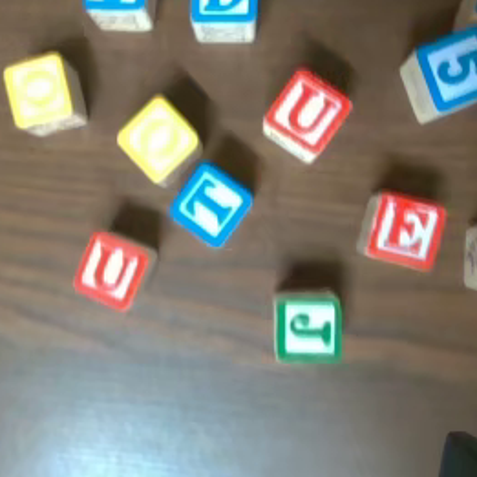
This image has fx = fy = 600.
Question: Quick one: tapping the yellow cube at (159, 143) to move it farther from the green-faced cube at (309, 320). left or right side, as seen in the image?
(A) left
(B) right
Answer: B

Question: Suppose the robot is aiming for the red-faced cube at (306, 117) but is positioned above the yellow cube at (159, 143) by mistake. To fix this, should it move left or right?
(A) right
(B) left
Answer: A

